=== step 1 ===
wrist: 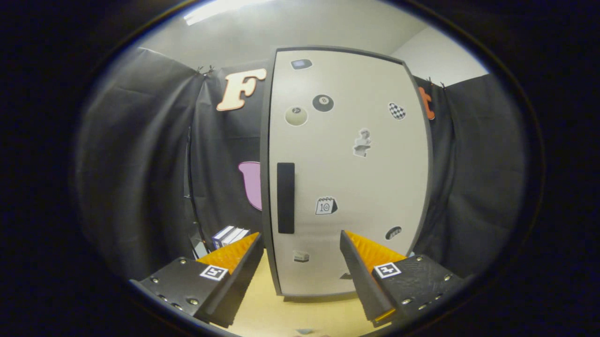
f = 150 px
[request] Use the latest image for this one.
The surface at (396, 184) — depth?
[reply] 28.9 centimeters
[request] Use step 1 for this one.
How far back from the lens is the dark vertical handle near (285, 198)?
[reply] 27.9 centimeters
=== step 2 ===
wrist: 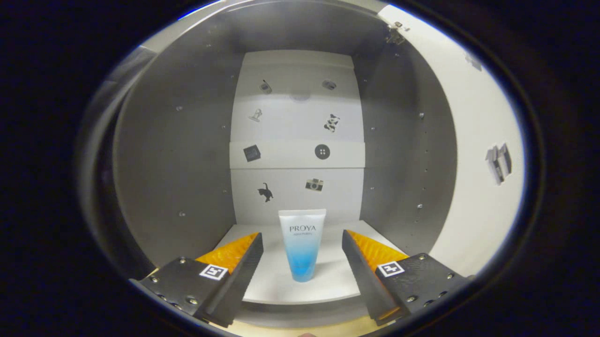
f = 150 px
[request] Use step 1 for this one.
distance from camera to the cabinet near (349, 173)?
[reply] 29.0 centimeters
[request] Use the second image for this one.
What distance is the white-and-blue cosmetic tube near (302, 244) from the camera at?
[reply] 14.7 centimeters
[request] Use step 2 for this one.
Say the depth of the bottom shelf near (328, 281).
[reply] 16.8 centimeters
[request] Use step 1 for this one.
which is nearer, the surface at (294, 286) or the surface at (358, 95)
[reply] The surface at (358, 95)
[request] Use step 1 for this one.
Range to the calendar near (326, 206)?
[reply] 29.9 centimeters
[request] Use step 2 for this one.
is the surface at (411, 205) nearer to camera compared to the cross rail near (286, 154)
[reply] Yes
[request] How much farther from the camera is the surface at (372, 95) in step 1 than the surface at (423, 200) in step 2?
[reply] 8.2 centimeters
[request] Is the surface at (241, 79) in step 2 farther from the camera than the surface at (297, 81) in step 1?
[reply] Yes
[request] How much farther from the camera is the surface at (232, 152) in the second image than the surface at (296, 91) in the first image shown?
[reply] 8.7 centimeters
